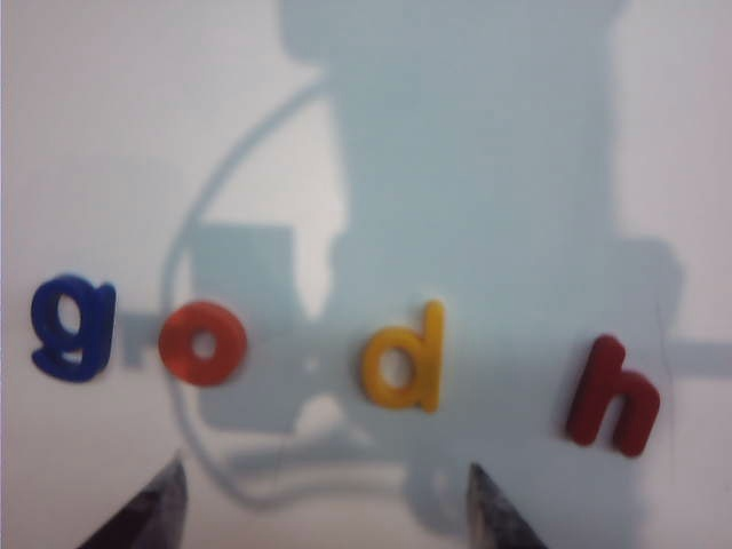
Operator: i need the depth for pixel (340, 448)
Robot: That's 0.161 metres.
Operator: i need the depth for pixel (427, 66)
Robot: That's 0.133 metres.
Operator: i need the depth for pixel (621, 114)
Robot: That's 0.132 metres.
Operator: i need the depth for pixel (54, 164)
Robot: That's 0.148 metres.
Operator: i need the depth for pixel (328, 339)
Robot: That's 0.153 metres.
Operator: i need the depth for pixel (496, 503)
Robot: That's 0.085 metres.
